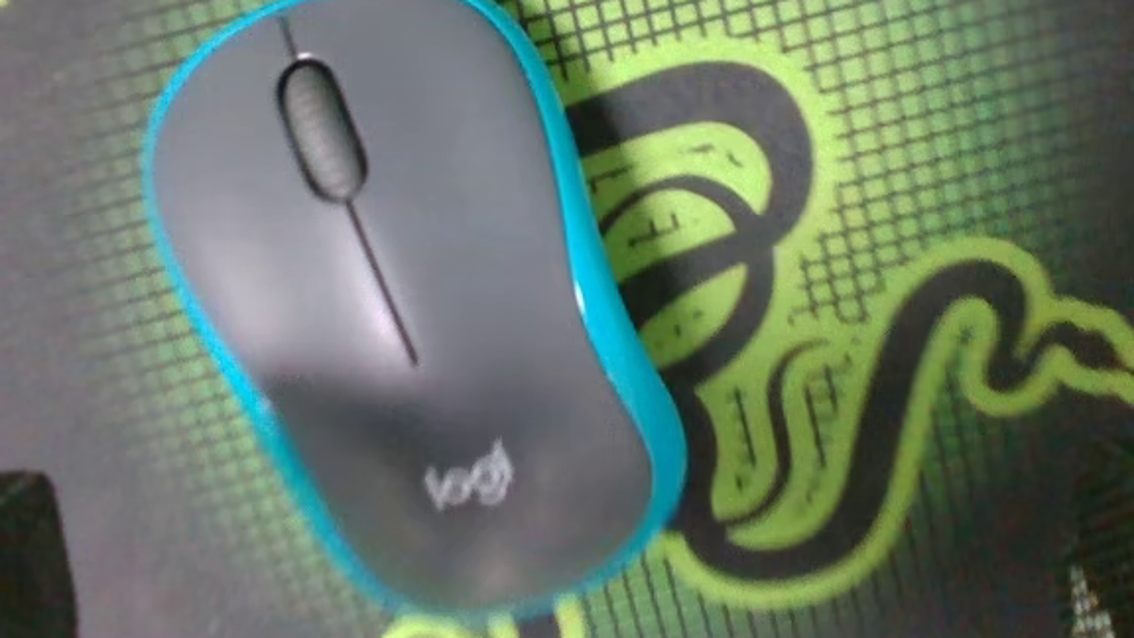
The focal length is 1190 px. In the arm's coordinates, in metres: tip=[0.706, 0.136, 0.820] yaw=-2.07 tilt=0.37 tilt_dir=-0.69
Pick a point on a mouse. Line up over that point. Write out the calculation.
Mouse: pixel (408, 308)
Spot straight below the gripper: (527, 492)
Error right in the picture ≈ -0.015 m
Error up in the picture ≈ 0.023 m
Picture right, in the arm's axes = (cos(yaw), sin(yaw)) = (cos(-2.07), sin(-2.07)) = (-0.479, -0.878)
Picture up, in the arm's axes = (-sin(yaw), cos(yaw)) = (0.878, -0.479)
Move = error right × picture right + error up × picture up = -0.015 × (-0.479, -0.878) + 0.023 × (0.878, -0.479) = (0.027, 0.002) m
New position = tip + move = (0.706, 0.136) + (0.027, 0.002) = (0.733, 0.138) m
Length of the move = √(0.027² + 0.002²) = 0.027 m
Already lined up (within 0.02 m)? 0.027 ≥ 0.02, so no
